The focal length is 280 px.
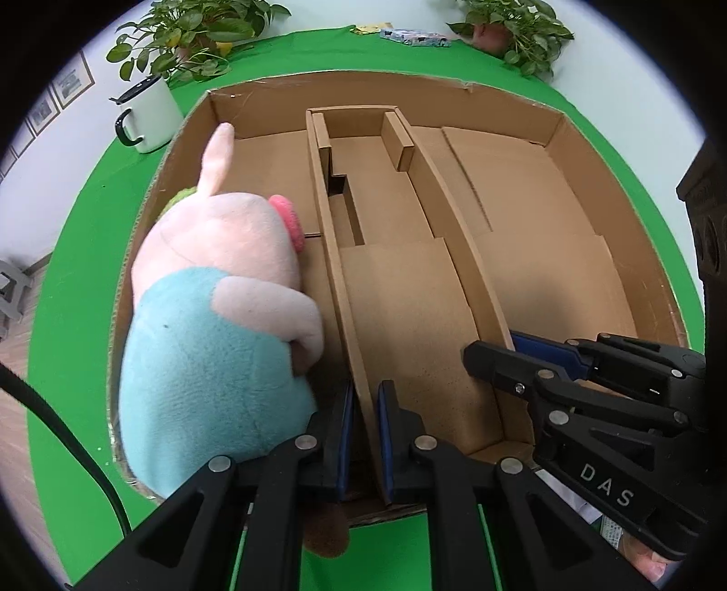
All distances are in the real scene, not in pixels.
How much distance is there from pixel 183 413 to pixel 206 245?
0.214ft

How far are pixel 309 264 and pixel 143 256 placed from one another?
0.107m

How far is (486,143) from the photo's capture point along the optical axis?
27.3 cm

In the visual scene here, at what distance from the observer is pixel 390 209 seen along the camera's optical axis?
191mm

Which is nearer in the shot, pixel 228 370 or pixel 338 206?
pixel 228 370

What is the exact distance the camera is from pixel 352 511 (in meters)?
0.094

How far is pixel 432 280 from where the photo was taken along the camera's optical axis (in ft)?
0.517

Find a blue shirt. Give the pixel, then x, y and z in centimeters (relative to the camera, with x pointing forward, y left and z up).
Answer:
(213, 318), at (8.2, 5.0, -0.2)

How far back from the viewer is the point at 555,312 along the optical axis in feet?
0.656

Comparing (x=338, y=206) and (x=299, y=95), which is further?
(x=299, y=95)

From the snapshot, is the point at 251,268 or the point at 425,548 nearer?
the point at 251,268

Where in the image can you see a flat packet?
(412, 36)

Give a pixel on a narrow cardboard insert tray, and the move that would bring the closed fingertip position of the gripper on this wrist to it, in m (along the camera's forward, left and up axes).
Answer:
(400, 282), offset (0.024, -0.020, 0.052)

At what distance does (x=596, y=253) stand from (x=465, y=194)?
0.169 m

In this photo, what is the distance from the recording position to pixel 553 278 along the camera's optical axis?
0.693ft

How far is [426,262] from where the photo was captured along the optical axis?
16.2 cm

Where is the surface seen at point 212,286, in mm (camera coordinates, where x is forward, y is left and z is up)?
(88, 54, 9)

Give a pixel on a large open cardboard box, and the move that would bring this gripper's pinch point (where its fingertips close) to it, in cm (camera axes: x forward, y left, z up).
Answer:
[460, 85], offset (9.1, -10.5, 28.9)

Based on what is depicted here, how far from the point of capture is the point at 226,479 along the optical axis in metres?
0.058

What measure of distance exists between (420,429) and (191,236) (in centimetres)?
11.8

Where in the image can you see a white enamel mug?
(148, 113)

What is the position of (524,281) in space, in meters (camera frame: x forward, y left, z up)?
(0.208, -0.133, 0.027)
